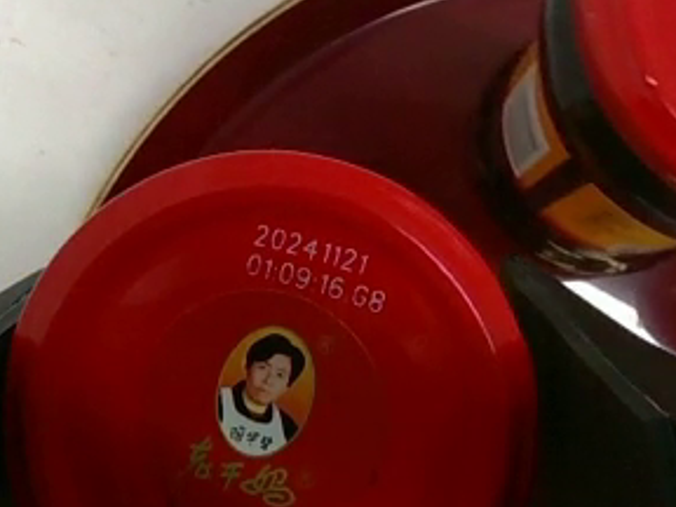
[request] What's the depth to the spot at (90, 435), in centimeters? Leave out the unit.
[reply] 10.6
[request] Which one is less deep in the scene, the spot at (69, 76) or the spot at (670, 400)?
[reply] spot at (670, 400)
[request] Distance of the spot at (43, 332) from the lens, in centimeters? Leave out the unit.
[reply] 10.8
